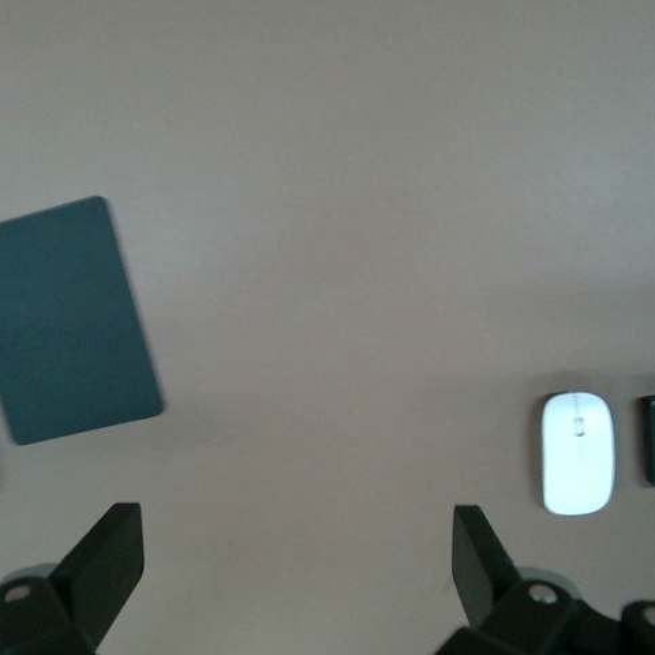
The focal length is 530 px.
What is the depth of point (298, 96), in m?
0.447
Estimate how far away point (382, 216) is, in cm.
45.6
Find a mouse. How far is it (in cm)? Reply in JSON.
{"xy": [576, 416], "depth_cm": 44.5}
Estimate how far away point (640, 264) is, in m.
0.446
